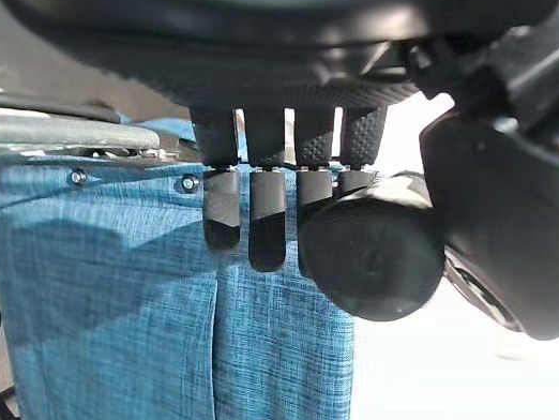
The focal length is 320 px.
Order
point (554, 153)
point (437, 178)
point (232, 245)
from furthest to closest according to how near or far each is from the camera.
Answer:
point (232, 245) → point (437, 178) → point (554, 153)

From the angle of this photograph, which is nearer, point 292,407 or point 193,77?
point 193,77

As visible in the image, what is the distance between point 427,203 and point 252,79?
0.162 feet

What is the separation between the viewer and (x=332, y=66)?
0.06 meters

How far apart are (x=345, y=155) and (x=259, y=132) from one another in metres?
0.03

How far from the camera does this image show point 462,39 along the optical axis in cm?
5.2

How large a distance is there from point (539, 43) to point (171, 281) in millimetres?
272

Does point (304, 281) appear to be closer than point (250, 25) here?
No

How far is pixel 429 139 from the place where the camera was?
0.215 feet

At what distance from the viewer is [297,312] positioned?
0.23 m

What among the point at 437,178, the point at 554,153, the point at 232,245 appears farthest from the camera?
the point at 232,245

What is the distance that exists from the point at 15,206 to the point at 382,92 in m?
0.34

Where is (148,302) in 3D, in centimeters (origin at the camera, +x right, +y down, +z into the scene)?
(-11.1, 7.9, 28.0)

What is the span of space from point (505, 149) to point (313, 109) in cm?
6.2

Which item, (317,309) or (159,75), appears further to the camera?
(317,309)

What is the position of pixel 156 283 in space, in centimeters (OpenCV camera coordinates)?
(-10.3, 6.2, 27.6)

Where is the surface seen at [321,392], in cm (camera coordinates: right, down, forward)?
(3.1, 13.2, 22.8)

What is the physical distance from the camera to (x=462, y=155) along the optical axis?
5.9 centimetres

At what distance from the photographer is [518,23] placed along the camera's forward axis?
4.8cm

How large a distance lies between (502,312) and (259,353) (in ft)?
0.67

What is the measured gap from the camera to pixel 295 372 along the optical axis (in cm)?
23.5

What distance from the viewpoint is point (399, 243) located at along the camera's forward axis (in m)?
0.07

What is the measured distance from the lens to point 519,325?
65mm
